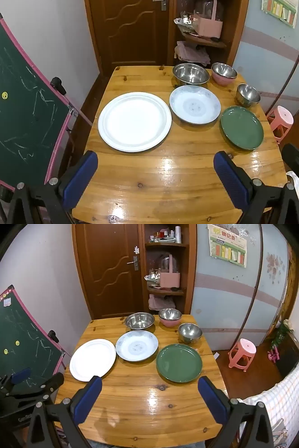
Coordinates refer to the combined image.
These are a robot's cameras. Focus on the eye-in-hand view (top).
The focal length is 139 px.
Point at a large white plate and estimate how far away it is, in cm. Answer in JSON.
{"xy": [134, 121], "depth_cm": 43.5}
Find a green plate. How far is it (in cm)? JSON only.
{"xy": [242, 129], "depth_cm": 39.9}
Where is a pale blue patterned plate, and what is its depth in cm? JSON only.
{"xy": [194, 103], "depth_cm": 47.5}
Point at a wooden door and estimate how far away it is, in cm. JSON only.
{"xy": [132, 12], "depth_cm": 111.4}
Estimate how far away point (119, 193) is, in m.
0.294
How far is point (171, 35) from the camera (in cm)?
128.9
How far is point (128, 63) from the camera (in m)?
1.593
